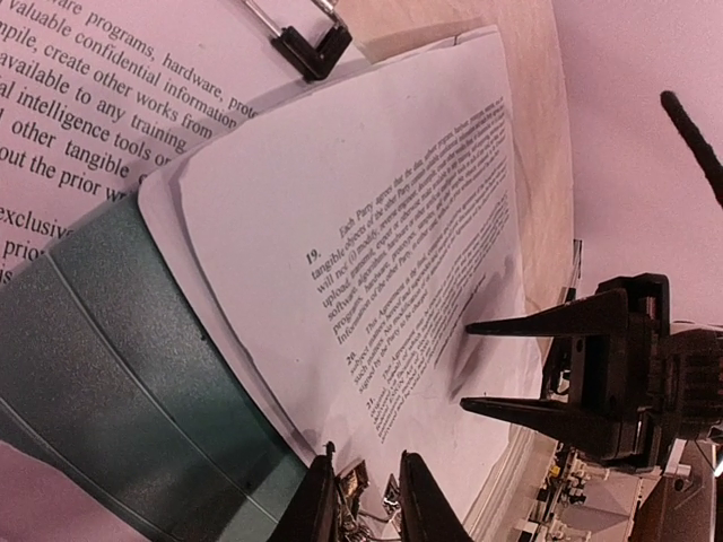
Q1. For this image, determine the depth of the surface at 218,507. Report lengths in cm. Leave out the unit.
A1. 7.9

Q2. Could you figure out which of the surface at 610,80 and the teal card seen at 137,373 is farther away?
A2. surface at 610,80

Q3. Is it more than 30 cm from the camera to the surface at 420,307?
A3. Nope.

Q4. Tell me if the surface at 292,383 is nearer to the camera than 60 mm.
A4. Nope.

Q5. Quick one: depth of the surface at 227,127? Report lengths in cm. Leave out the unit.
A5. 7.3

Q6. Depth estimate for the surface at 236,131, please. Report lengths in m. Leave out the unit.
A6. 0.073

